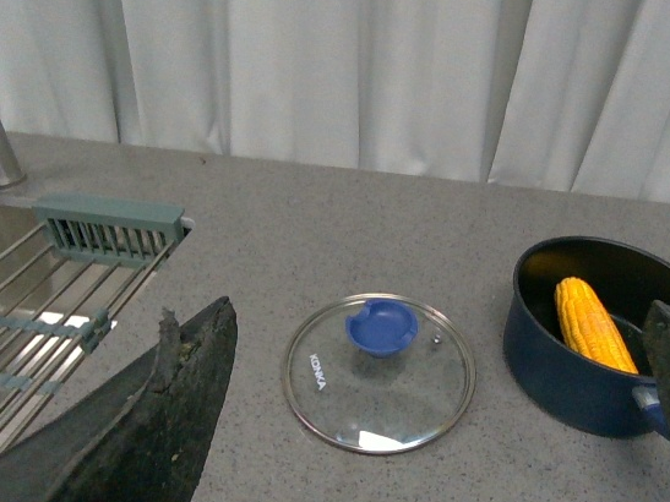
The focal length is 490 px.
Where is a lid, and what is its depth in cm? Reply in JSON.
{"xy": [380, 372], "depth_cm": 43.1}
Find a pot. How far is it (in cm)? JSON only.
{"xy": [557, 365], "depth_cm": 37.5}
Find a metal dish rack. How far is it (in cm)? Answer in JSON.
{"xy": [74, 278], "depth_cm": 60.2}
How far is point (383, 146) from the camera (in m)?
0.737
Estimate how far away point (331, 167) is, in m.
0.753
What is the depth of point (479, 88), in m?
0.653
